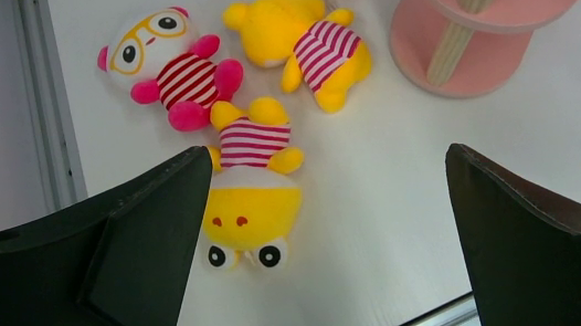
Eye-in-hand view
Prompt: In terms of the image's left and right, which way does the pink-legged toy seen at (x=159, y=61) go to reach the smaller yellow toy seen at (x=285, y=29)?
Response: right

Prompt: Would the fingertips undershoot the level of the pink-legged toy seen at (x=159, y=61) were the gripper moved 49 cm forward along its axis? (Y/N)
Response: N.

